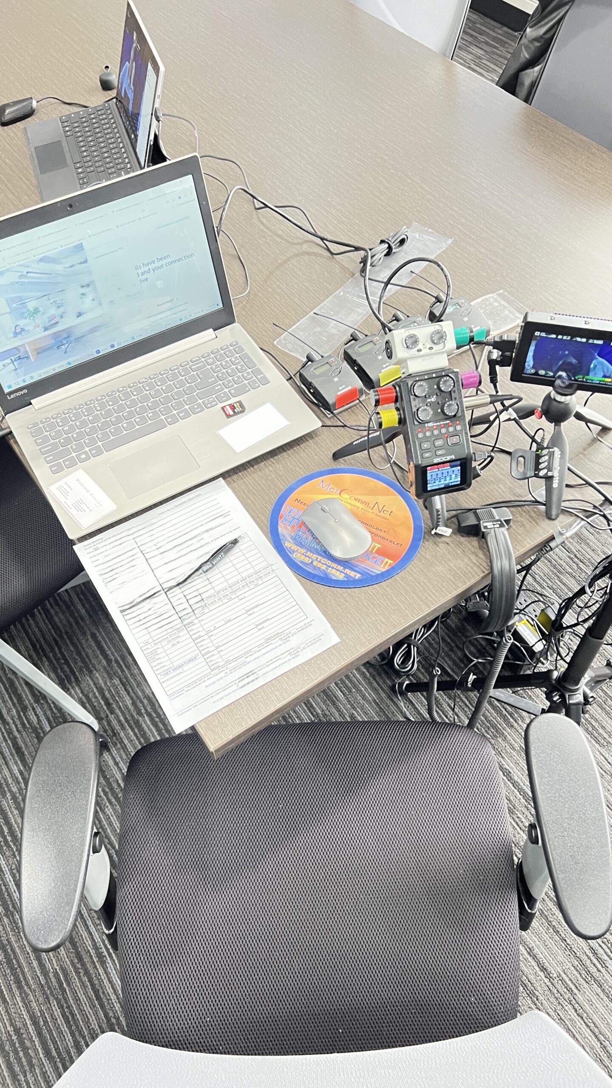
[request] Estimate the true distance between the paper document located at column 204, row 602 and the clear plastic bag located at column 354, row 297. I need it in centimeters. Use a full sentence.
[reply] From the paper document located at column 204, row 602 to the clear plastic bag located at column 354, row 297 it is 55 centimeters.
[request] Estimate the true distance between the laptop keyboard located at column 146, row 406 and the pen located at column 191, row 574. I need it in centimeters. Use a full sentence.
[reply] From the laptop keyboard located at column 146, row 406 to the pen located at column 191, row 574 it is 26 centimeters.
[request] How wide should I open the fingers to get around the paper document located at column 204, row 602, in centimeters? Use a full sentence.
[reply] The real-world width of the paper document located at column 204, row 602 is close to 21 centimeters.
